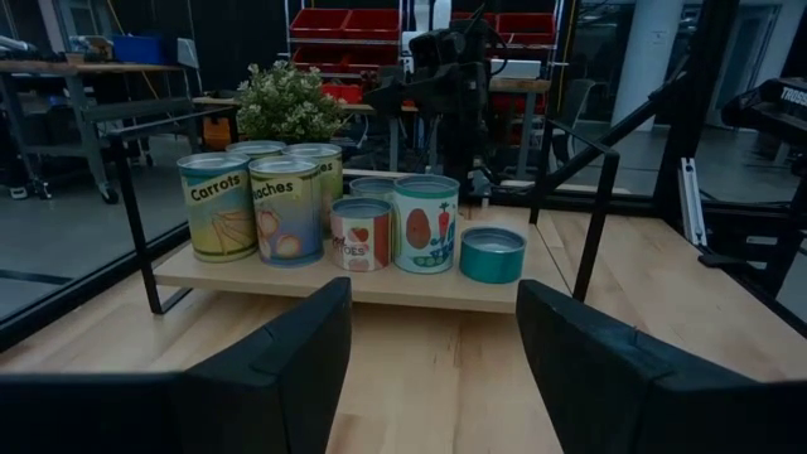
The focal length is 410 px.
Query: With the camera turned upside down around its lens axis, which side of the low teal can at <494, 246> would the labelled can at <214, 174> be on, left or right?
Result: right
Query: Held up as a printed transparency and seen from its reverse side, which side of the low teal can at <494, 246> would the labelled can at <214, 174> be on, left or right?
Result: right
